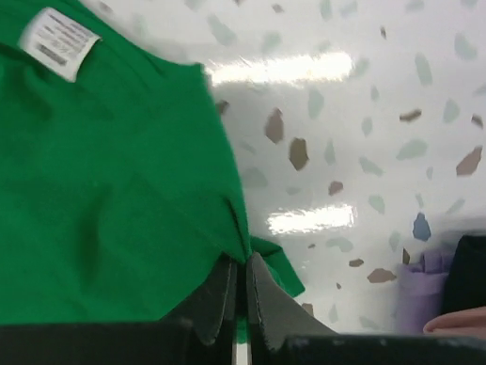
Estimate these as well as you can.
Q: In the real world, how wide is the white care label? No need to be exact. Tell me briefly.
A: Somewhere near 34 millimetres.
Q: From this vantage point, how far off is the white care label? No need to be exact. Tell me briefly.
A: Depth: 202 millimetres.
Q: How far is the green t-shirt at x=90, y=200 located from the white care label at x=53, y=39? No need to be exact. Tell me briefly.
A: My estimate is 93 millimetres.
